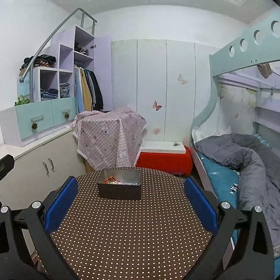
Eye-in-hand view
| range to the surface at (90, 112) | 1.33 metres |
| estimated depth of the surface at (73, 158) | 1.15 metres |
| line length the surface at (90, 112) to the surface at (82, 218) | 1.20 metres |
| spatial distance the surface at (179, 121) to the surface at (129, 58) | 1.10 metres |
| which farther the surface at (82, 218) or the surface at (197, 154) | the surface at (197, 154) |
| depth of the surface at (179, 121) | 1.76 metres |
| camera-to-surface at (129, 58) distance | 1.57 metres |
